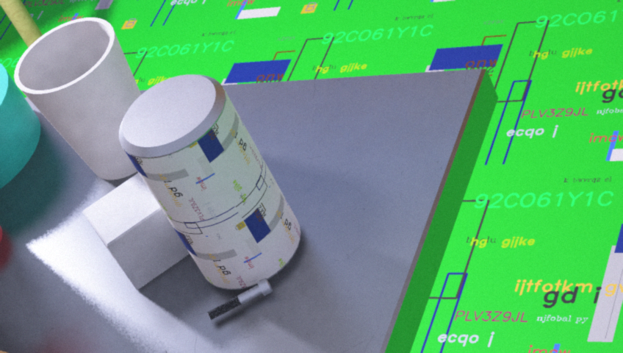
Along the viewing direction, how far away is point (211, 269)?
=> Approximately 93.3 centimetres.
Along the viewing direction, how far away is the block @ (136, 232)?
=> Approximately 95.7 centimetres.
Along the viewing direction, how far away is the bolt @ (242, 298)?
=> Approximately 92.8 centimetres.
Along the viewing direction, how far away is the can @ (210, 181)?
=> Approximately 88.2 centimetres.
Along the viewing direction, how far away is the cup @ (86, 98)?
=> Approximately 101.1 centimetres.
